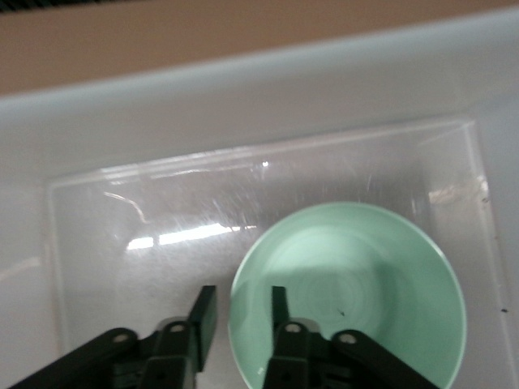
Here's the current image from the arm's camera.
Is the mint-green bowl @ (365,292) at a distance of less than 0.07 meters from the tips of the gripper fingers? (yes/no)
no

